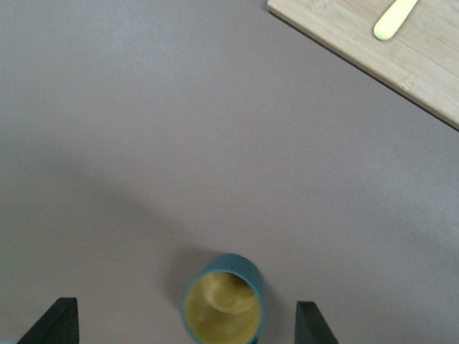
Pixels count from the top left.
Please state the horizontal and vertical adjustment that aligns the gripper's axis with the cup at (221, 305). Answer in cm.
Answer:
The in-plane displacement from the gripper axis to the cup at (221, 305) amounts to 2.3 cm to the right and 11.7 cm down.
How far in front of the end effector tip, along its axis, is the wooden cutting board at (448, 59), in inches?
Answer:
10.1 in in the pointing direction.
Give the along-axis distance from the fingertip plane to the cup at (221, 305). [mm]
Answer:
285 mm along the approach axis.
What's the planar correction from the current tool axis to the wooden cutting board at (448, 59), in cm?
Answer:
To line the gripper up with the wooden cutting board at (448, 59) in its own frame, it should move 27.2 cm to the right and 17.4 cm up.
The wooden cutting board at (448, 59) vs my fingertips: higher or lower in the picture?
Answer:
In the picture, the wooden cutting board at (448, 59) appears higher than the fingertips.
